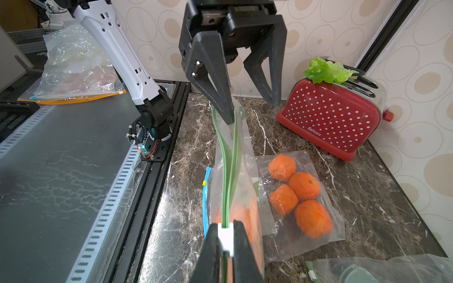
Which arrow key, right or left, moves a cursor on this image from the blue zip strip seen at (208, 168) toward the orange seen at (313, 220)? right
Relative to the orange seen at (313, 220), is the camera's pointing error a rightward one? no
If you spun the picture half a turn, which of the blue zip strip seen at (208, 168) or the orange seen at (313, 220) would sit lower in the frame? the blue zip strip
